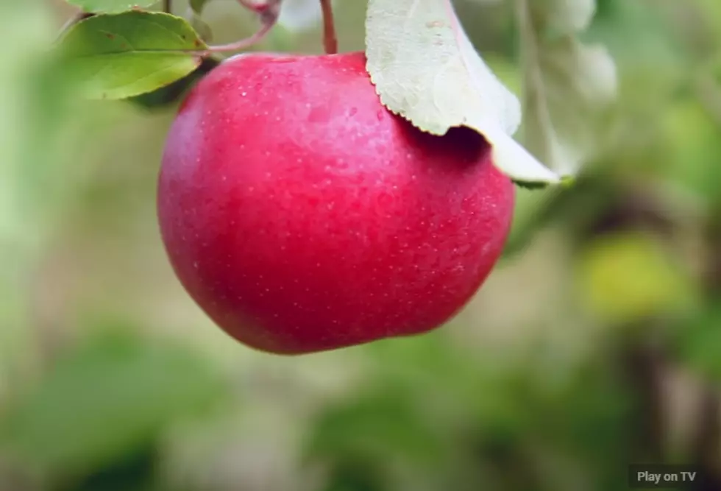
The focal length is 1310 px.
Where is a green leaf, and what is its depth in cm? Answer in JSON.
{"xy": [129, 54], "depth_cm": 29.5}
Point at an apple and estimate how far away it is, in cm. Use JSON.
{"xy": [322, 208], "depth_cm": 28.2}
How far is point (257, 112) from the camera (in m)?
0.29
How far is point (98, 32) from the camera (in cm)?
29.1
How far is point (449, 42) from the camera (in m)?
0.30
